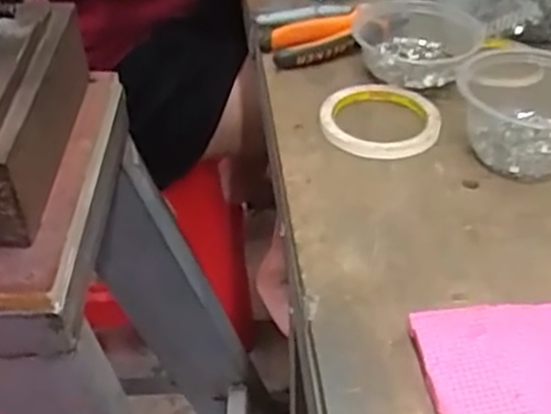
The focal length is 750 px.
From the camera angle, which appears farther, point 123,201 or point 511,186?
point 123,201

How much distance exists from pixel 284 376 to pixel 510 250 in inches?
34.17

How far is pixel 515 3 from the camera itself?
0.712 m

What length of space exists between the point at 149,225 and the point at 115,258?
8.7 cm

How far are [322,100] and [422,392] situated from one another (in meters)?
0.310

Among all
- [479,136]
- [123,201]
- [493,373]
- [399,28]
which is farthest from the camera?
[123,201]

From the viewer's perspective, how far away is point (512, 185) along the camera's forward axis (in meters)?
0.544

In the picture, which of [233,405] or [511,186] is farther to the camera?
[233,405]

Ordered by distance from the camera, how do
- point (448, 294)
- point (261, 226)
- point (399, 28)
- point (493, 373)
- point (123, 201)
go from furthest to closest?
point (261, 226)
point (123, 201)
point (399, 28)
point (448, 294)
point (493, 373)

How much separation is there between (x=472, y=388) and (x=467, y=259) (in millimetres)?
113

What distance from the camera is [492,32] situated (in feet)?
2.320

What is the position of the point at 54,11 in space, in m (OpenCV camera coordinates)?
(-0.185, -0.165, 0.659)

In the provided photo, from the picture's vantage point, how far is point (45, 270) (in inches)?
21.25

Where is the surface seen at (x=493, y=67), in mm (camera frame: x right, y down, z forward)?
(181, -116, 608)

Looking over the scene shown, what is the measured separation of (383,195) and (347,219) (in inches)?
1.54

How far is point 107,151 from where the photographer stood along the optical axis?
2.213 feet

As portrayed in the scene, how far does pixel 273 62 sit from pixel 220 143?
356mm

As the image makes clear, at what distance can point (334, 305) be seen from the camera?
1.516ft

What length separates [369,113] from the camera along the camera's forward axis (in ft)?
2.049

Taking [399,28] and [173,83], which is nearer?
[399,28]

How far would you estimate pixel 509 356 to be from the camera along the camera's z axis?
0.409m

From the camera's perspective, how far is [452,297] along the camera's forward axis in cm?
46.0

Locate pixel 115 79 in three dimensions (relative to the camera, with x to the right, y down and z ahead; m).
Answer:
(-0.151, -0.121, 0.733)
